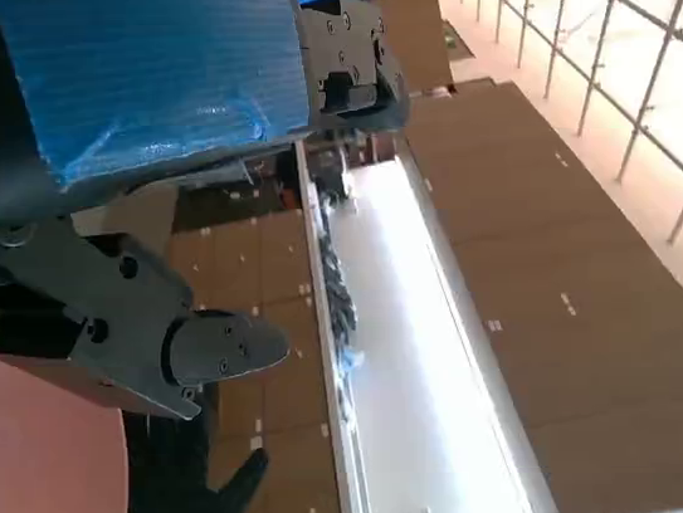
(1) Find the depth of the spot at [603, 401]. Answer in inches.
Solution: Approx. 77.5in.
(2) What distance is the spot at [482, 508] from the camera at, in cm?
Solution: Approx. 208.4cm.
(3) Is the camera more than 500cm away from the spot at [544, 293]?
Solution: No.
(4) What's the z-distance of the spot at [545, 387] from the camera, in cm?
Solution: Approx. 205.3cm.
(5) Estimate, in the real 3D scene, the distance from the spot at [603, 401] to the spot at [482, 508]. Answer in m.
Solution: Approx. 0.664m.
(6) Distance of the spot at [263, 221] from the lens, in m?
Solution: Approx. 2.930m.
